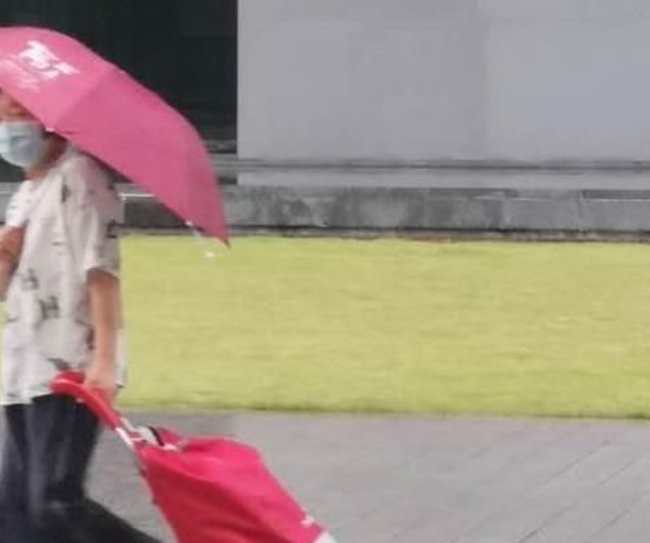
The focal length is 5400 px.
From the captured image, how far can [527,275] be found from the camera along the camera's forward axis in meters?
39.4

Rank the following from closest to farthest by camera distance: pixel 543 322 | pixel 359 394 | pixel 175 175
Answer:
1. pixel 175 175
2. pixel 359 394
3. pixel 543 322

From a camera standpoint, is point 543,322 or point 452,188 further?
point 452,188

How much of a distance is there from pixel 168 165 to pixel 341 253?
28.1 metres

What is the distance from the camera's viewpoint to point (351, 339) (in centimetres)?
3232

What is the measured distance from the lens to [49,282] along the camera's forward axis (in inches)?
582

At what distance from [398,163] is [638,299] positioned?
26963 mm

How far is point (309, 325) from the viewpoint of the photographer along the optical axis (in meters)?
33.7

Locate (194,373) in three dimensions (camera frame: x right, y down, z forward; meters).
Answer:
(-0.71, 0.55, 29.43)

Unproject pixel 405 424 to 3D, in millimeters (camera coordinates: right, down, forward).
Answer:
(383, 728, 25695)

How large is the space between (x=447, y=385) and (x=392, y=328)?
494cm

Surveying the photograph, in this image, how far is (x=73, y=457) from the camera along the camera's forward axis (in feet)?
48.7

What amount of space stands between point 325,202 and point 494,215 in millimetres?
1565

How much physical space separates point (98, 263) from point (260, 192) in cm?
3128

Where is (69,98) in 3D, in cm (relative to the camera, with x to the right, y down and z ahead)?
(-68, -46, 1443)

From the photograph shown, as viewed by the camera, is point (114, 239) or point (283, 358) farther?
point (283, 358)

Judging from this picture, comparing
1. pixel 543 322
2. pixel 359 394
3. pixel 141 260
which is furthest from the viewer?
pixel 141 260

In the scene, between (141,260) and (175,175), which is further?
(141,260)

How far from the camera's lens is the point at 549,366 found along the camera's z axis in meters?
29.8

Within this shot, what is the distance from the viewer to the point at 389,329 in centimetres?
3328

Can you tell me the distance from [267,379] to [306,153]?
1399 inches

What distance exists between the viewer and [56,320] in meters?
14.8

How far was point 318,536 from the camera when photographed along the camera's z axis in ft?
48.9
